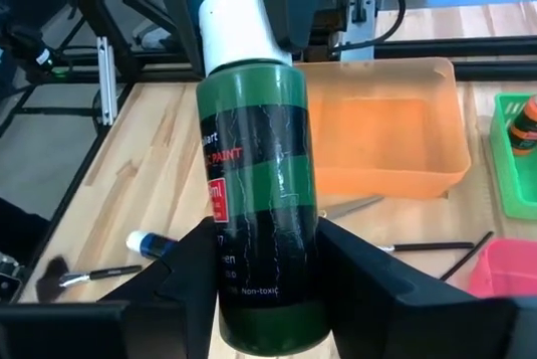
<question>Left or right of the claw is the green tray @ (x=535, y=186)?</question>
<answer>I'd say right.</answer>
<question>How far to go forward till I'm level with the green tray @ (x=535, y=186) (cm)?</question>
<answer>25.6cm along the approach axis.</answer>
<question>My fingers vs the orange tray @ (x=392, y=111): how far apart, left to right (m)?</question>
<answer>Close to 0.215m right.</answer>
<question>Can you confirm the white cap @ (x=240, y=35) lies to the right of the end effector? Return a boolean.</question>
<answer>False</answer>
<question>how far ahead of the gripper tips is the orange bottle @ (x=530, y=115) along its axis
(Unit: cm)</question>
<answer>That'd be 26.4cm.</answer>
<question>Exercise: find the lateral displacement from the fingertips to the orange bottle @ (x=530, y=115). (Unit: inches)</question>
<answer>From here, 12.2in right.</answer>
